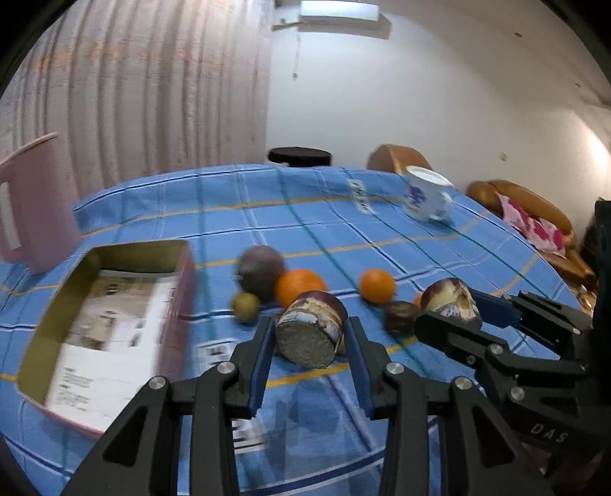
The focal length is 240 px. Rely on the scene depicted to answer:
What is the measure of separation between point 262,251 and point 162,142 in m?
1.362

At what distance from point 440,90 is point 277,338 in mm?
2904

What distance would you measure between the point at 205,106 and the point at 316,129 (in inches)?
53.40

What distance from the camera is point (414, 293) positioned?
25.1 cm

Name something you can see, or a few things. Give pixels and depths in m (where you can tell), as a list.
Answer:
- open tin box (106,305)
- purple round fruit (261,271): 0.203 m
- pink pitcher (32,213)
- dark brown fruit (400,315): 0.193 m
- small green fruit (245,305): 0.192 m

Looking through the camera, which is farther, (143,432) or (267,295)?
(267,295)

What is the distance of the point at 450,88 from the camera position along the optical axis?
66.11 inches

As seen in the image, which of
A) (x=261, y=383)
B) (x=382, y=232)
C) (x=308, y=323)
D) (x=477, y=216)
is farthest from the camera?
(x=477, y=216)

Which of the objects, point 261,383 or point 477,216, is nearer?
point 261,383

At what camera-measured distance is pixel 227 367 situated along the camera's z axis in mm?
76

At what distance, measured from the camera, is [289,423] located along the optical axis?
129 millimetres

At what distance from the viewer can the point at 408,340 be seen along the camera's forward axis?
0.196 meters

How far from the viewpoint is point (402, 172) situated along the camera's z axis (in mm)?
1247

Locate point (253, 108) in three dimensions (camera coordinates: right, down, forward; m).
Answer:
(-0.538, -1.533, 1.920)

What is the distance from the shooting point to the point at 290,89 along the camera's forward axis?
205.0 centimetres

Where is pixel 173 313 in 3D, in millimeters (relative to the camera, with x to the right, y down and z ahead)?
(-99, 37, 151)

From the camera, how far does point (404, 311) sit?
0.195m

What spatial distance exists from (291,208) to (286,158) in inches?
69.96
